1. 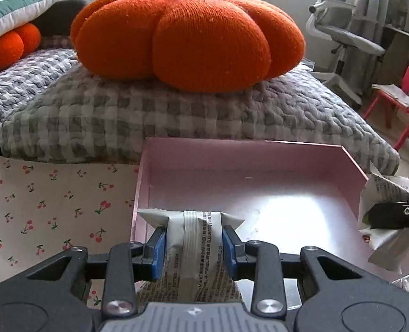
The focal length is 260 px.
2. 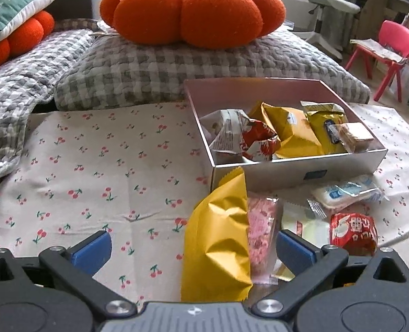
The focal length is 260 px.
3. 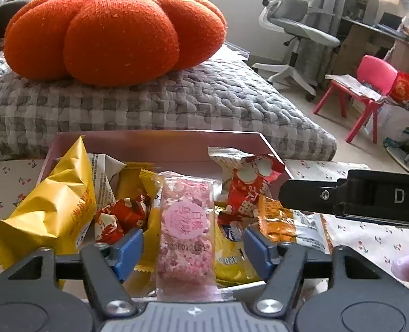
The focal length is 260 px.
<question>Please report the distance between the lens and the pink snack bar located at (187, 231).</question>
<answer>~15.8 cm</answer>
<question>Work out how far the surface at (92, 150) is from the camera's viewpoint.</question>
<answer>~27.6 cm</answer>
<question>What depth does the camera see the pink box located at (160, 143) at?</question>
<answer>~29.9 cm</answer>
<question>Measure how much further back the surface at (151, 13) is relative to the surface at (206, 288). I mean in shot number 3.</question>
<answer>~11.4 cm</answer>
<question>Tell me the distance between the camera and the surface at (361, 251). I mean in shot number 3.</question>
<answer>~25.6 cm</answer>
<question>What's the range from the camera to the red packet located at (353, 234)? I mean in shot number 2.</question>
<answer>~20.6 cm</answer>
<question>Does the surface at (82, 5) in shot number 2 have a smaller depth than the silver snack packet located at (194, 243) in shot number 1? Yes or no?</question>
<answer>no</answer>
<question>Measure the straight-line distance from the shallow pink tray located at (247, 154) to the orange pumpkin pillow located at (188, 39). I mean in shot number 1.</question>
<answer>~14.7 cm</answer>
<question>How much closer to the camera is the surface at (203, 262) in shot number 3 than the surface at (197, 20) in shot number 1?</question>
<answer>9.9 cm</answer>
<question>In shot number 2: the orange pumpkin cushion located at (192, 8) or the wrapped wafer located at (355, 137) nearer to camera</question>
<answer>the wrapped wafer</answer>
